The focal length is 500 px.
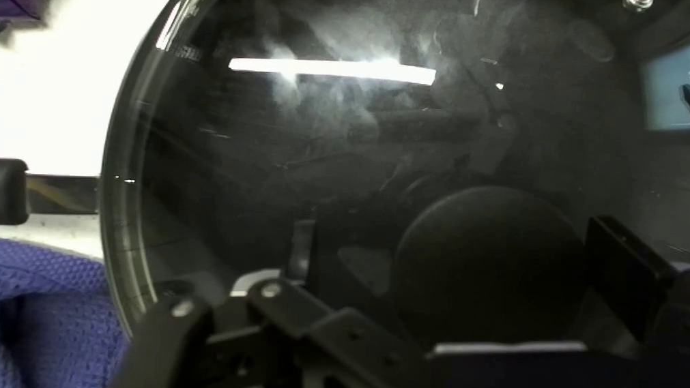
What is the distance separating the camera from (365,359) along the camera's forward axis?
8.5 cm

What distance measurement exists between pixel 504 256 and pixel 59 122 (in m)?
0.230

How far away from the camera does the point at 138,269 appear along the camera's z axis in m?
0.221

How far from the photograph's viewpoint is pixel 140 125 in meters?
0.210

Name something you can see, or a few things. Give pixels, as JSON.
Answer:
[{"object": "glass lid", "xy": [354, 140]}]

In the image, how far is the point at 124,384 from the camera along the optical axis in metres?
0.086

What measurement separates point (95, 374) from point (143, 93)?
15.5 cm

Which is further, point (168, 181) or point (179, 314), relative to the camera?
point (168, 181)

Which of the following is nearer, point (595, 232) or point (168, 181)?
point (595, 232)

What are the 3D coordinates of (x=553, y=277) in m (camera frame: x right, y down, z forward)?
(0.062, 0.025, 0.148)

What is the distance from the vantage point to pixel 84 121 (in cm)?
25.7

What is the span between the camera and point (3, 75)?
9.99 inches

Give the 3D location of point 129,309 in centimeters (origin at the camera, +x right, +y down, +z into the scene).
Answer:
(-9.2, 5.0, 21.7)

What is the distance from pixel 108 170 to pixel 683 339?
7.83 inches

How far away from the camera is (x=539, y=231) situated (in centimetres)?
14.6

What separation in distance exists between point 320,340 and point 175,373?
0.084ft

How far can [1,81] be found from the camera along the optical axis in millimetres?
254

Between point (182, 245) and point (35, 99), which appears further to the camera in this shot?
point (35, 99)
